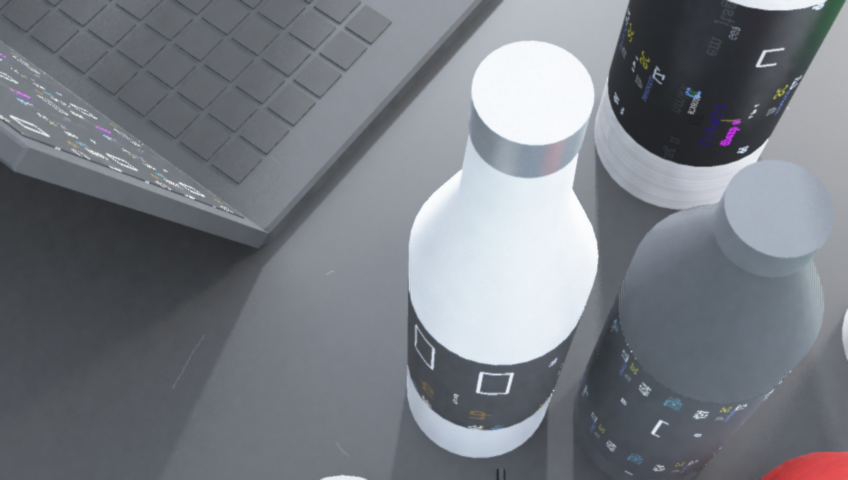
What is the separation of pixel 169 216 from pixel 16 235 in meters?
0.134

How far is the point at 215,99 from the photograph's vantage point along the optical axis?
1.780 feet

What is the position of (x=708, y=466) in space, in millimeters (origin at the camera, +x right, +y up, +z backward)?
(117, -93, -485)

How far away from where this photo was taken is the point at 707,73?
44.0cm

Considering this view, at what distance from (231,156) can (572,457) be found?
200mm

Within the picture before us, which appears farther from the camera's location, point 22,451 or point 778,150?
point 778,150

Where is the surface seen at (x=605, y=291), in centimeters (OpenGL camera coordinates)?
(8.0, -2.3, -51.8)

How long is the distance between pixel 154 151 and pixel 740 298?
0.958 feet

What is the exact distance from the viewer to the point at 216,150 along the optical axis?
1.738 feet

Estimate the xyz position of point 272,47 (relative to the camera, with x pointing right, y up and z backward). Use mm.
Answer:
(-72, 91, -555)

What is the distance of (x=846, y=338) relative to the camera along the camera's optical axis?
0.505 meters

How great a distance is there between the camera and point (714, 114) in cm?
46.2

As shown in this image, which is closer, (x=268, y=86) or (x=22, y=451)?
(x=22, y=451)

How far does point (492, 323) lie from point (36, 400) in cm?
23.2

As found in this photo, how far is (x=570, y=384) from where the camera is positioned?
1.636 feet

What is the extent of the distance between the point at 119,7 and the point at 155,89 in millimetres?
52

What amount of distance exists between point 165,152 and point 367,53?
105 millimetres

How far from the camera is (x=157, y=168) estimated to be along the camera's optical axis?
47.1 centimetres

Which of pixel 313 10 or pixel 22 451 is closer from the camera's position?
pixel 22 451

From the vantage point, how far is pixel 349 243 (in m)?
0.525

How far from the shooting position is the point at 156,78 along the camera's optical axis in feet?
1.794

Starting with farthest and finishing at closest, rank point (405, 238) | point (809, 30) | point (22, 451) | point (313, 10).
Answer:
point (313, 10), point (405, 238), point (22, 451), point (809, 30)

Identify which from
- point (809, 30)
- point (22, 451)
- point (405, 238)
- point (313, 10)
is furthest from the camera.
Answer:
point (313, 10)
